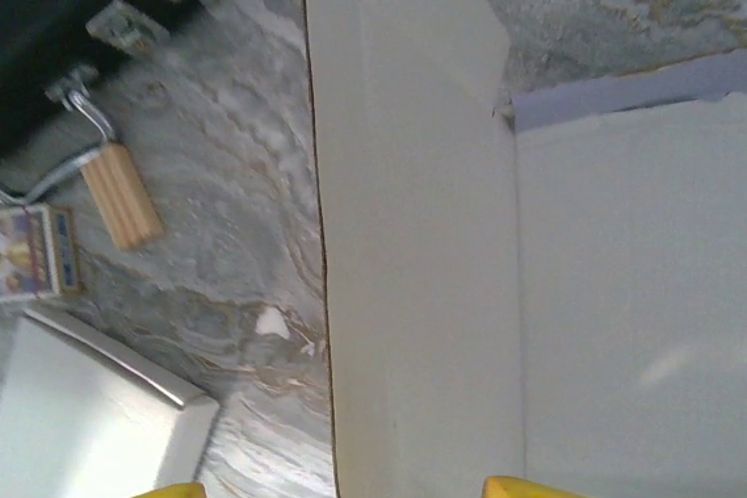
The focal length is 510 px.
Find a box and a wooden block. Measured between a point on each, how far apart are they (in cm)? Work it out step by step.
Box: at (17, 256), depth ≈ 33.9 cm
Wooden block: at (110, 175), depth ≈ 31.3 cm
Difference across the image ≈ 8.8 cm
Depth difference = 33.9 - 31.3 = 2.6 cm
Distance = √(difference across the image² + depth difference²) = √(8.8² + 2.6²) = 9.2 cm
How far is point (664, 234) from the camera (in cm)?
23.7
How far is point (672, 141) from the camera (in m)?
0.232
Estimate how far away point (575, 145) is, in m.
0.245
